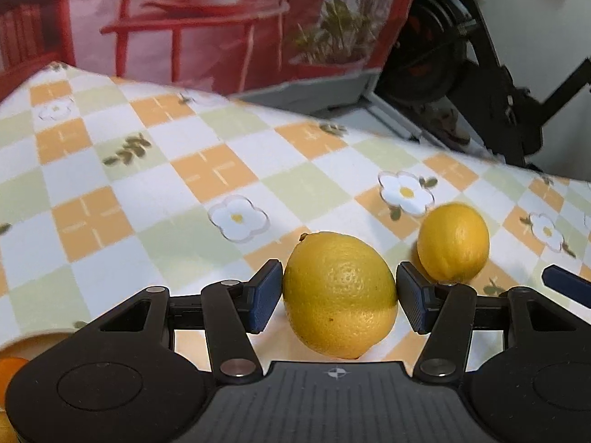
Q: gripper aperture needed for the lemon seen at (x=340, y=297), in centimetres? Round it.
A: 5
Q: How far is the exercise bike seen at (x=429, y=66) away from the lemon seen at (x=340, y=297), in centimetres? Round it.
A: 124
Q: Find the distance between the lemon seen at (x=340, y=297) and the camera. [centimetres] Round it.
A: 13
